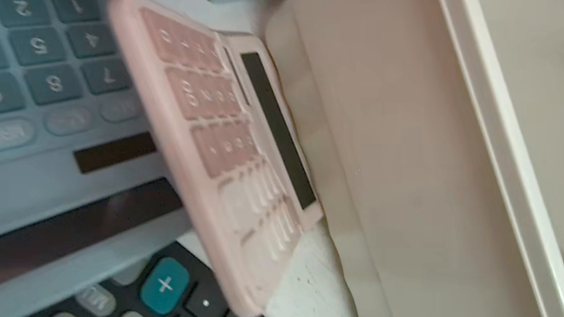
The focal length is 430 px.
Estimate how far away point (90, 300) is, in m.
0.177
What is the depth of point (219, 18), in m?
0.272
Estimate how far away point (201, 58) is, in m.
0.188
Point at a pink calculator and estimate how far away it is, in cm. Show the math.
Location: (204, 74)
Edges: (181, 16), (281, 278)
Apparent size = sqrt((281 - 181)^2 + (278 - 16)^2) = 280 px
Actual size: about 11.2 cm
Distance from the camera = focal length * actual size / apparent size = 430 * 11.2 / 280 = 17.2 cm
